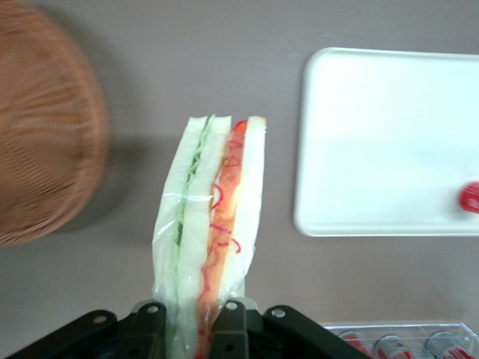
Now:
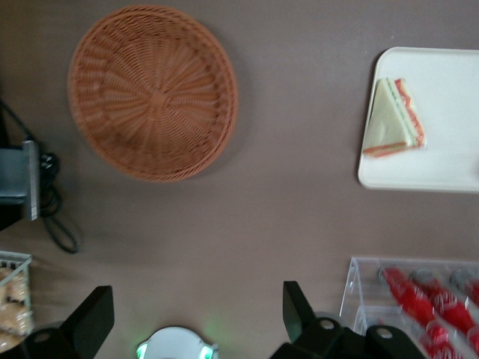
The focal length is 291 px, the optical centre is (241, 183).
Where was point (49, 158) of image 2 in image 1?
out of view
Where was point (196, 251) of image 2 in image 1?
hidden
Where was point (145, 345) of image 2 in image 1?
out of view
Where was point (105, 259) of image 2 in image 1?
out of view
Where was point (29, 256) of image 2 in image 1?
out of view
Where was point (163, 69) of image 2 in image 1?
out of view
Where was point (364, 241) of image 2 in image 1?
[312, 306]
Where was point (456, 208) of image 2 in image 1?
[427, 256]
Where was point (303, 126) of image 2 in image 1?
hidden
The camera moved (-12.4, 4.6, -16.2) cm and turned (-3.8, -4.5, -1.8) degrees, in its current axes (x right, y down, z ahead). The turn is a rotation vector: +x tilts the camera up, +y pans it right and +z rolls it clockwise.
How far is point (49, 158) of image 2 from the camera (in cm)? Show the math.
Same point in image 1: out of view, so can't triangulate
Depth by eye ≈ 56.7 cm
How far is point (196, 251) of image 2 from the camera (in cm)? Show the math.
Same point in image 1: hidden, so can't triangulate
Depth by eye ≈ 65.8 cm
